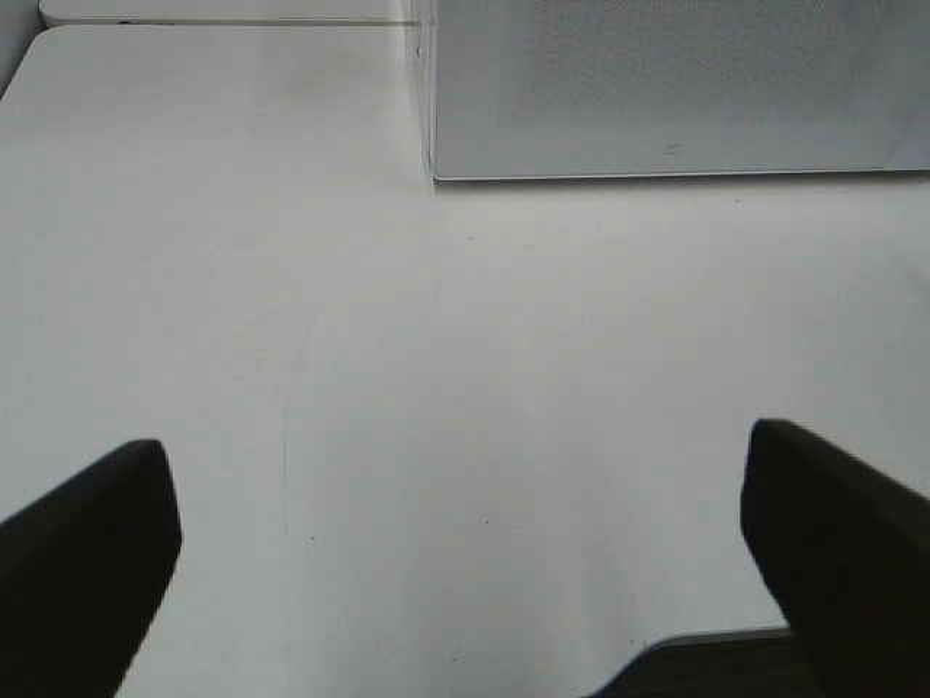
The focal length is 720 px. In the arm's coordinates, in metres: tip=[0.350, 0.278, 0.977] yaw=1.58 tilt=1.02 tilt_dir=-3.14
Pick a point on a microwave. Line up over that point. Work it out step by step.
Microwave: at (669, 87)
Spot straight below the gripper: below the picture
Error right in the picture ≈ 0.148 m
Error up in the picture ≈ 0.380 m
Picture right, in the arm's axes = (cos(yaw), sin(yaw)) = (cos(1.58), sin(1.58)) = (-0.009, 1.000)
Picture up, in the arm's axes = (-sin(yaw), cos(yaw)) = (-1.000, -0.009)
Move = error right × picture right + error up × picture up = 0.148 × (-0.009, 1.000) + 0.380 × (-1.000, -0.009) = (-0.381, 0.145) m
Target = tip + move = (0.350, 0.278) + (-0.381, 0.145) = (-0.031, 0.423) m
Length of the move = √((-0.381)² + 0.145²) = 0.408 m
Lined up to begin with (within 0.02 m)? 0.408 ≥ 0.02, so no
